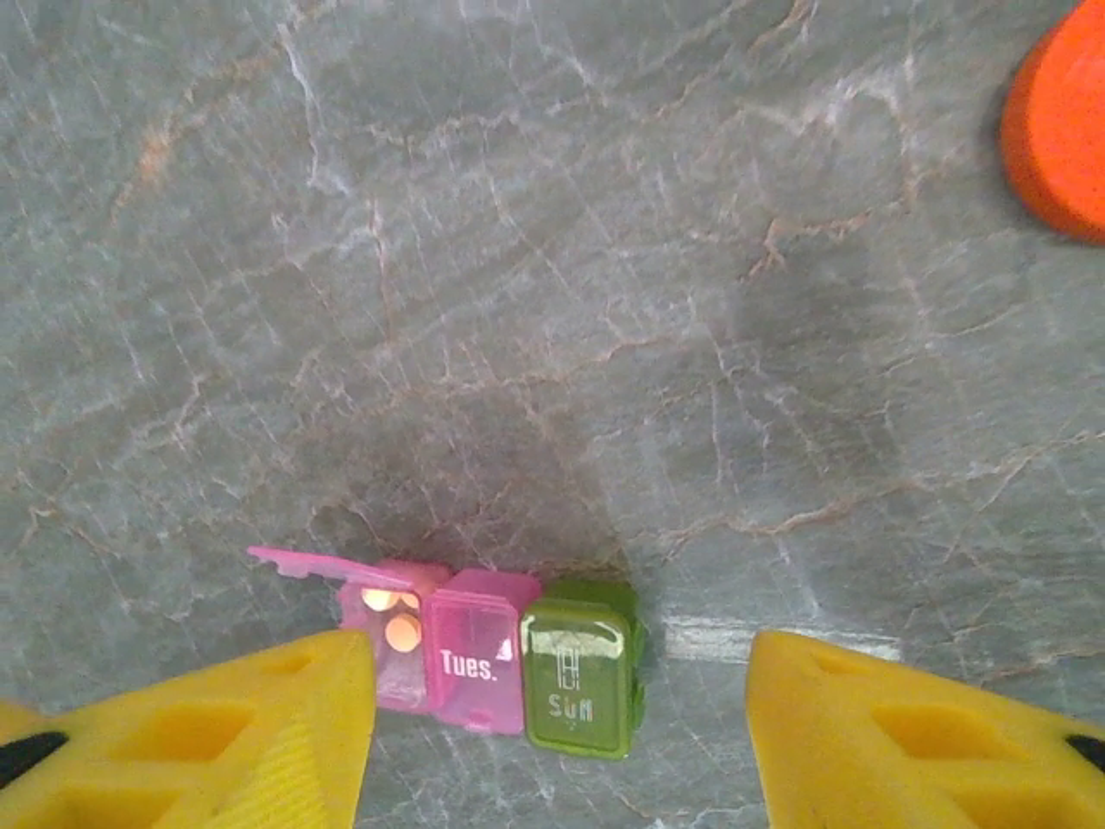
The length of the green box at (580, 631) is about 4.4 cm.
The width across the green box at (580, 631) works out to 3.0 cm.
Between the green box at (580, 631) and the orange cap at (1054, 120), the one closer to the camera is the orange cap.
